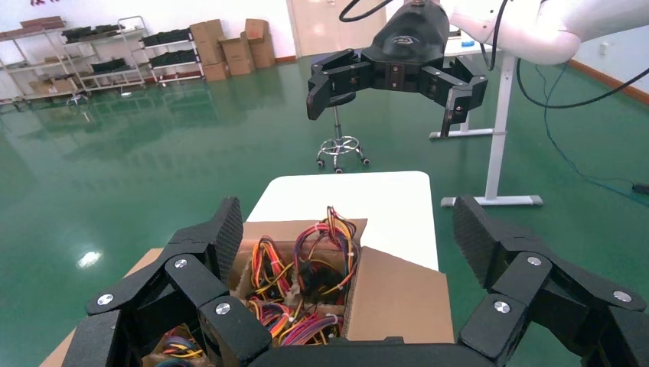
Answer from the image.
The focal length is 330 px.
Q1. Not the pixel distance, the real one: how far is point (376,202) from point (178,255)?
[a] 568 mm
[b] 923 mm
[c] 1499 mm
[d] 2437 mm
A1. [b]

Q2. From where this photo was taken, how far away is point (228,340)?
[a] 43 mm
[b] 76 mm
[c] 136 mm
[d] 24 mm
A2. [b]

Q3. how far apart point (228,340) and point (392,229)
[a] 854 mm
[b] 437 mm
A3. [a]

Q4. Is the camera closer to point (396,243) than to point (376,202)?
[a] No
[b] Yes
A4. [b]

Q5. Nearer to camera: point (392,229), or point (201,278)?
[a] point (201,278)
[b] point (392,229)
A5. [a]

